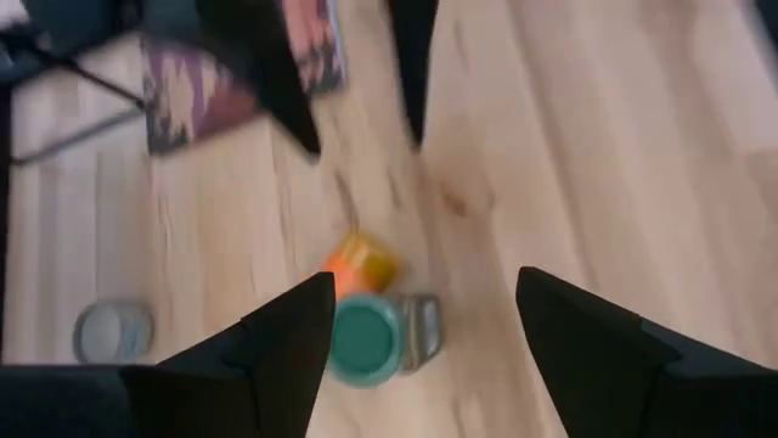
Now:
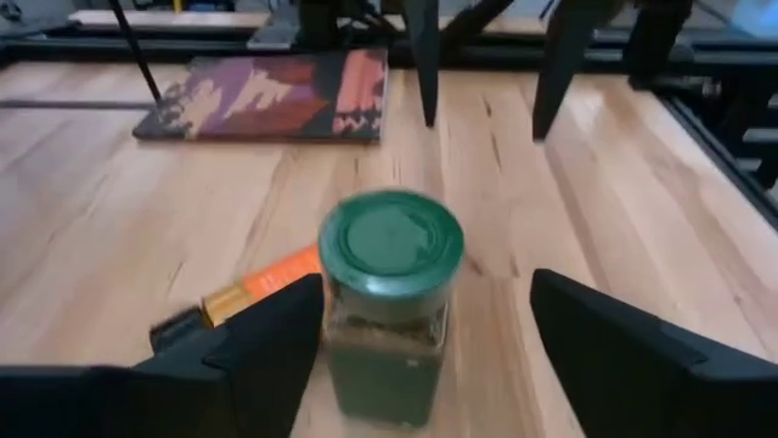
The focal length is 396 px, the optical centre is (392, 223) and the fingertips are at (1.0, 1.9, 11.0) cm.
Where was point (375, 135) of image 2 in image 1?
[338, 78]
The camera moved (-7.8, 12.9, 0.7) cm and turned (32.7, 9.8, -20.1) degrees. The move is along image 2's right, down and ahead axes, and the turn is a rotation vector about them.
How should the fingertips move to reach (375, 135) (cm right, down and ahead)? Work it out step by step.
In image 1: (338, 78)
Lens distortion: small
With the camera's turn undone = (338, 78) rotated by (-32.7, -9.8, 20.1) degrees = (284, 285)
Parallax in y = 285 - 135 = 150 px
Pixels from centre = 285 - 223 = 62 px
Depth = (focal length * move down - pixels from centre * move ahead) / parallax = (396 * 12.9 - 62 * 0.7) / 150 = (5108.4 - 43.4) / 150 = 5065 / 150 = 33.8 cm
Right of the camera = (x - centre x) * depth / focal length = (375 - 392) * 33.8 / 396 = -1.5 cm
Down from the camera = (y - centre y) * depth / focal length = (135 - 223) * 33.8 / 396 = -7.5 cm
From the fingertips = (right, down, depth) - fingertips = (-1.5, -7.5, 33.8) - (1.0, 1.9, 11.0) = (-2.5, -9.4, 22.8) cm
If I closed now, would that point be between the fingertips? no
